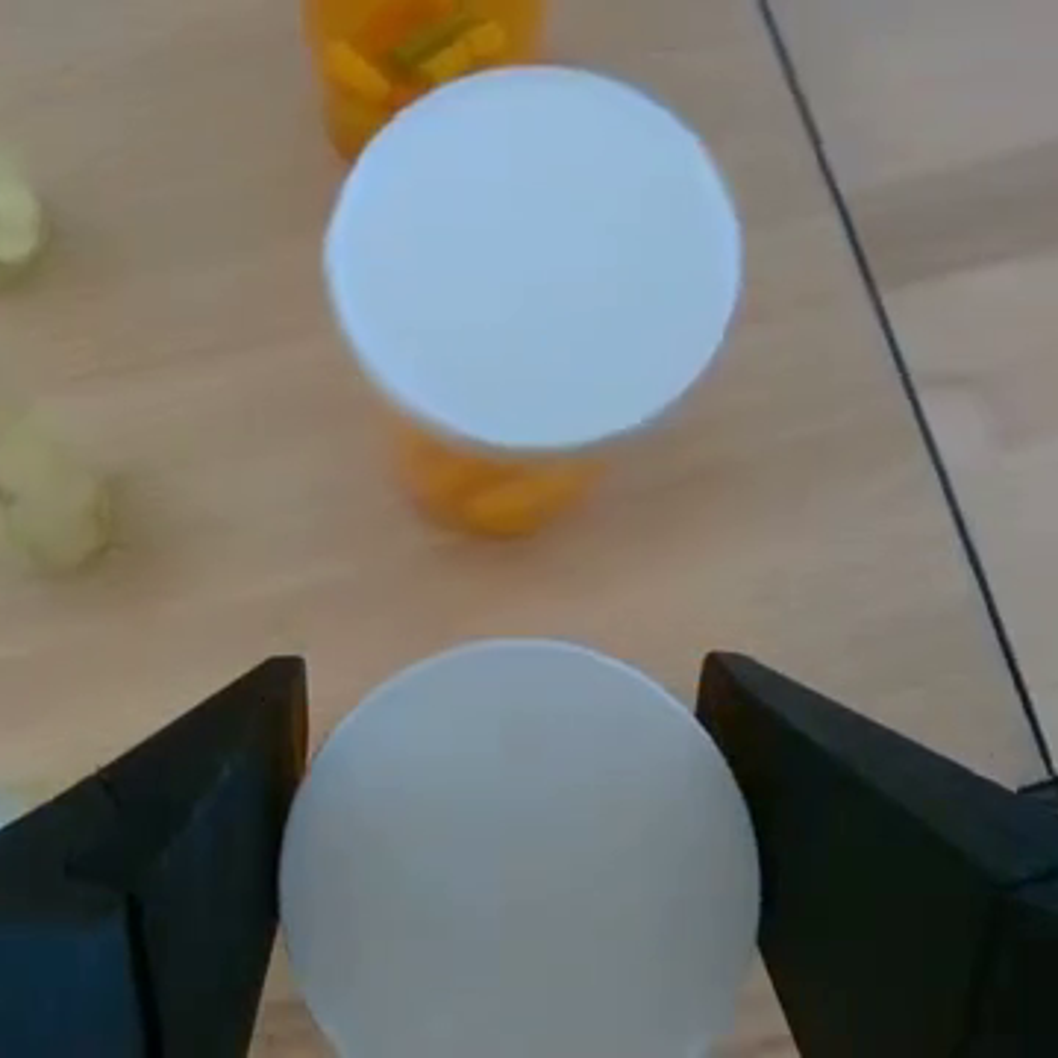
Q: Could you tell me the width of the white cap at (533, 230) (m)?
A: Approximately 0.05 m
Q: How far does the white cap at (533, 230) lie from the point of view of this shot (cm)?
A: Approximately 11 cm
